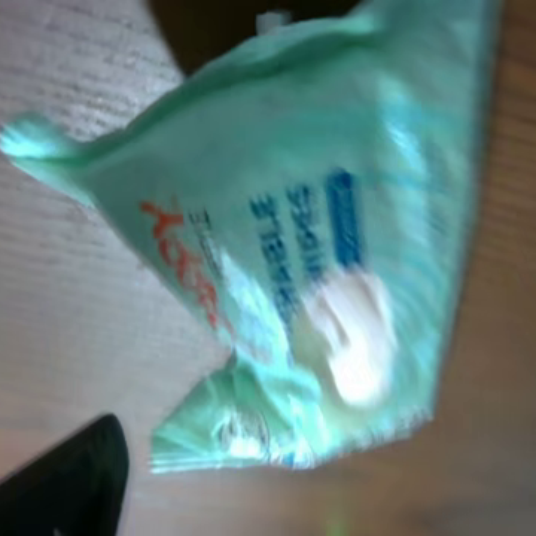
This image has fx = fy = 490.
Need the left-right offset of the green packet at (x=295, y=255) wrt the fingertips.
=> left by 0.4cm
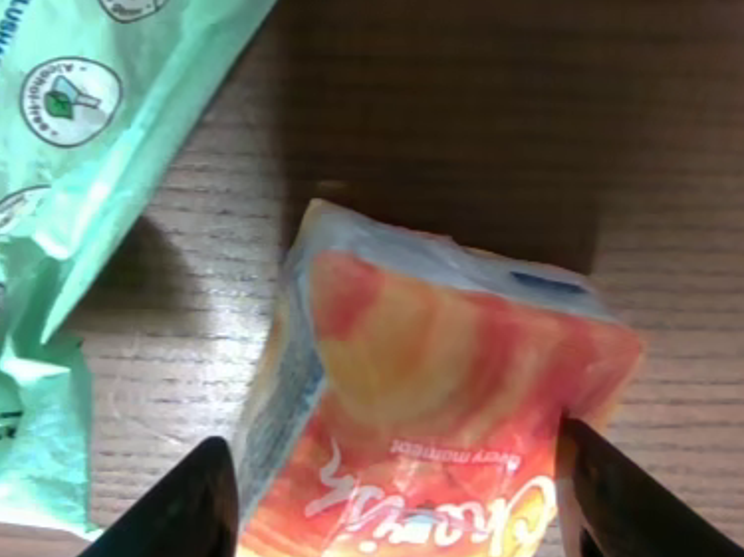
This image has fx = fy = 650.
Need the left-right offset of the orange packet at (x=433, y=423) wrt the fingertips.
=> right by 0.8cm
